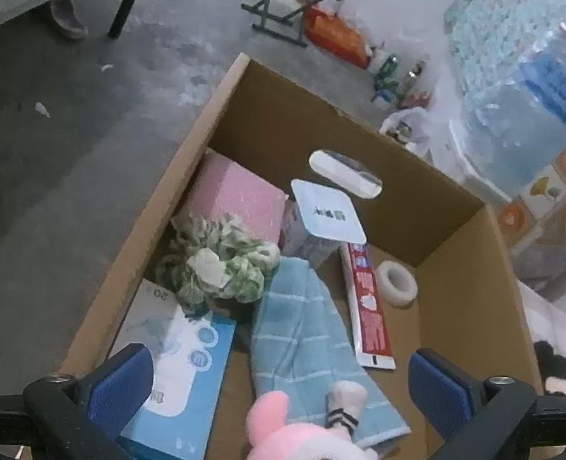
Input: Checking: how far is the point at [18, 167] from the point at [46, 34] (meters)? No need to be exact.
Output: about 0.54 meters
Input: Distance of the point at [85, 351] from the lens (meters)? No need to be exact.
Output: about 0.15 meters
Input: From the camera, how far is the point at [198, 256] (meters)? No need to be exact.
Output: about 0.29 meters
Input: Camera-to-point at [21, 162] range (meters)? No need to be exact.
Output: about 0.83 meters
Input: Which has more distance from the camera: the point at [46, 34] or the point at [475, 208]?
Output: the point at [46, 34]
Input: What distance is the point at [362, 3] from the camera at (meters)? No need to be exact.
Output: about 2.29 meters
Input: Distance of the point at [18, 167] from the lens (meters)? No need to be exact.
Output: about 0.83 meters
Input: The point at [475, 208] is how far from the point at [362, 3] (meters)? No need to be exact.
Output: about 2.18 meters
